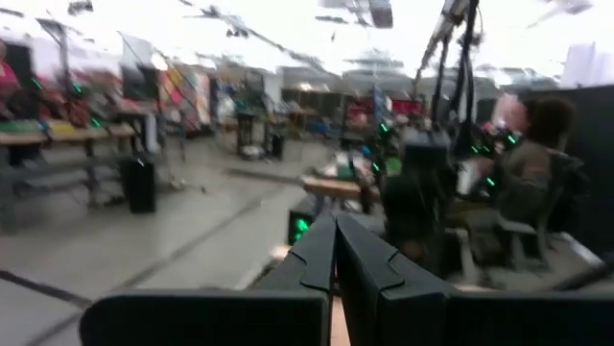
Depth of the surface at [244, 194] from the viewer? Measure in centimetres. 413.9
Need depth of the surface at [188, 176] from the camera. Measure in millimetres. 4815
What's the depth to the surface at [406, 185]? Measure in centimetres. 35.9
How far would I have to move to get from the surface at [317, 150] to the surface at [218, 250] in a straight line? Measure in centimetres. 342.5
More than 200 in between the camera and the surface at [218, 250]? no
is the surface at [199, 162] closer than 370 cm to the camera no
